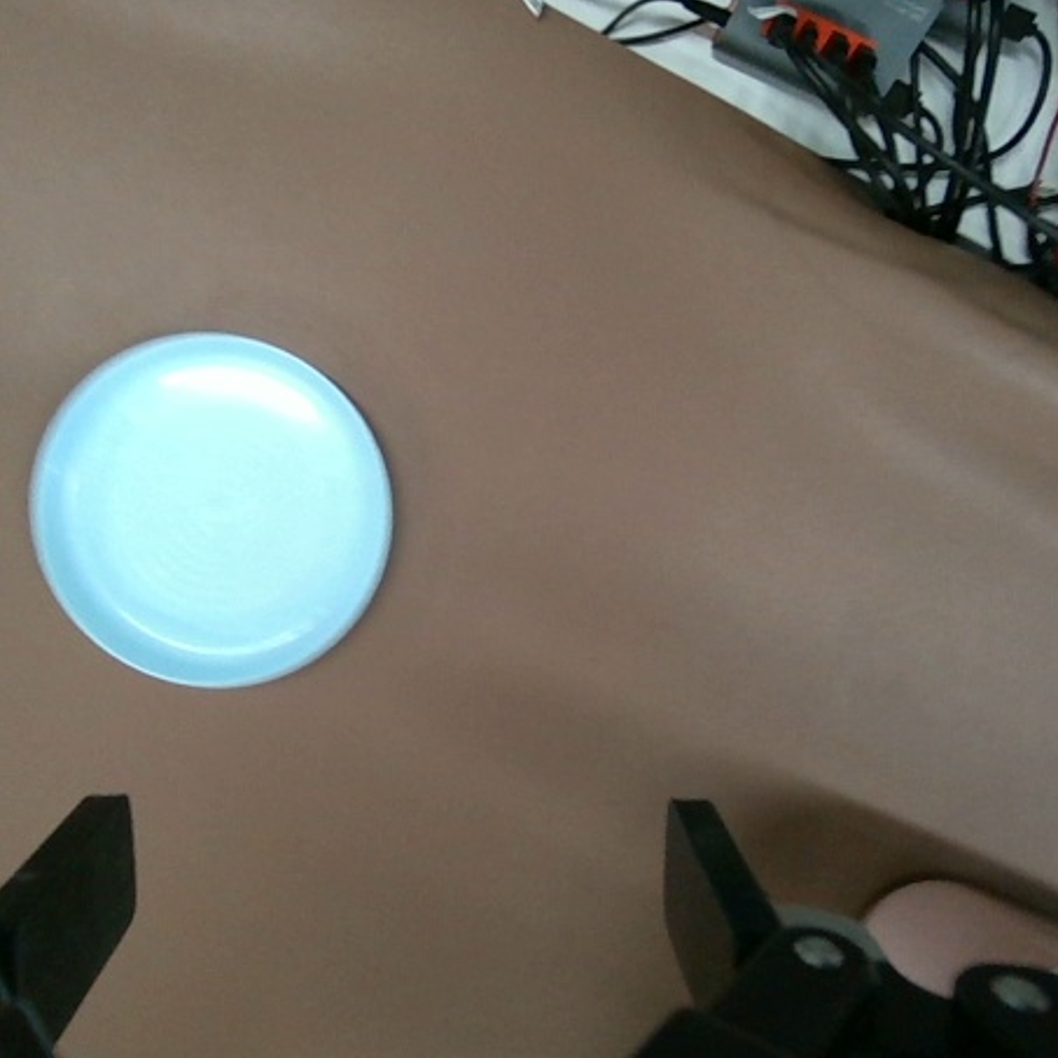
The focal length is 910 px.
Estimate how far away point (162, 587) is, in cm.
49.0
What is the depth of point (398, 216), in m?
0.49
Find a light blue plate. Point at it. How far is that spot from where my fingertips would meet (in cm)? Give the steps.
Where the fingertips would meet: at (399, 849), depth ≈ 16.4 cm
Light blue plate: at (211, 496), depth ≈ 48.8 cm
Ahead = object depth − fingertip depth = 48.8 − 16.4 = 32.4 cm
Right of the fingertips ≈ -12.1 cm
Down from the fingertips ≈ -6.8 cm
Straight-line distance = √(ahead² + right² + down²) = √(32.4² + (-12.1)² + (-6.8)²) = 35.2 cm
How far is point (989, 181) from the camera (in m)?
0.47
